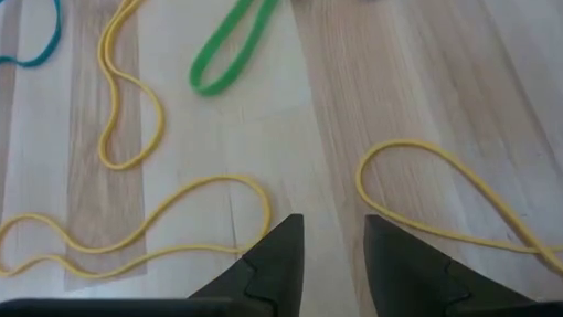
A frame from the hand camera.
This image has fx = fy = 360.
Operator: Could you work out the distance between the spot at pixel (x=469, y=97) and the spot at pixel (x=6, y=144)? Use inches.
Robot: Around 9.6 inches
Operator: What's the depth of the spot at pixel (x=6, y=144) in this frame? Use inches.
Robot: Around 8.4 inches
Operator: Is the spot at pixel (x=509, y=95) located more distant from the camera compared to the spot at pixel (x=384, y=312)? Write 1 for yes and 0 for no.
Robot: 1
